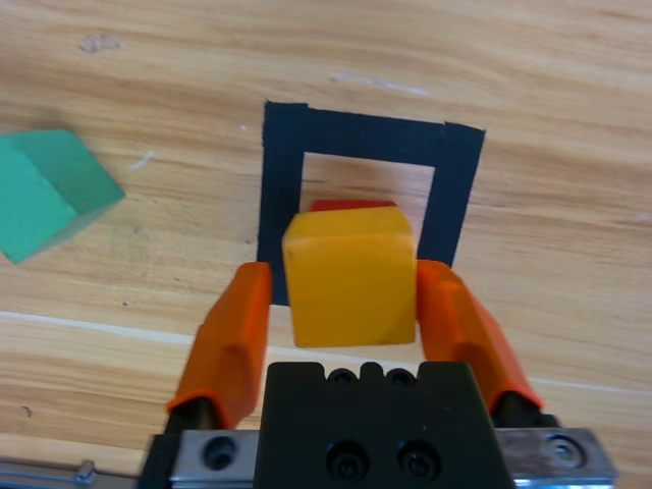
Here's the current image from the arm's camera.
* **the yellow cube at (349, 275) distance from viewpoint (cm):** 12
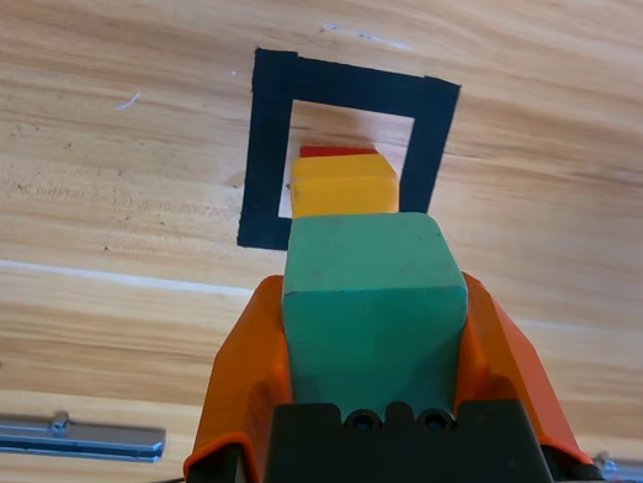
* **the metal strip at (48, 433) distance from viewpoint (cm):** 31
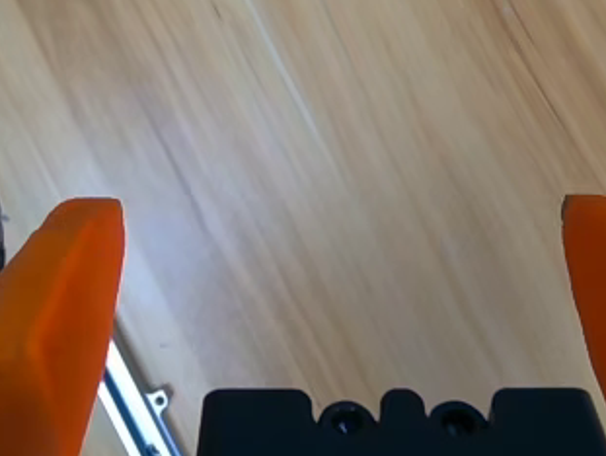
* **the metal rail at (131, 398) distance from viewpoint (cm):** 33
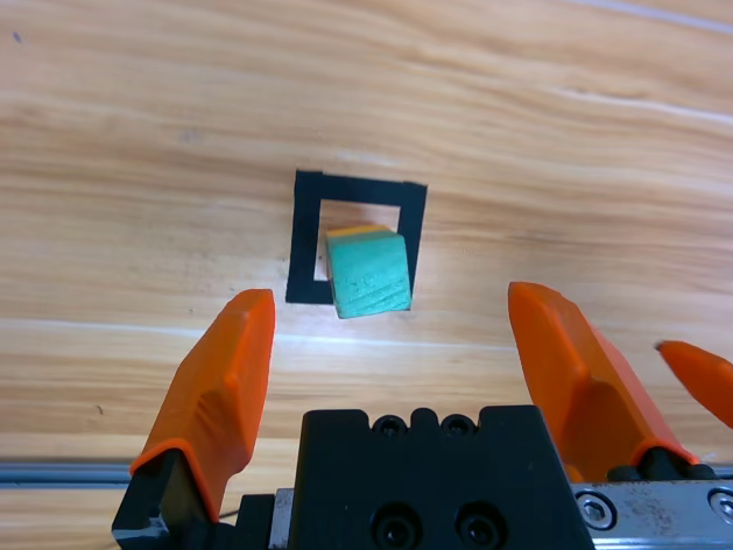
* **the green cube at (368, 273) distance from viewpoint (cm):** 26
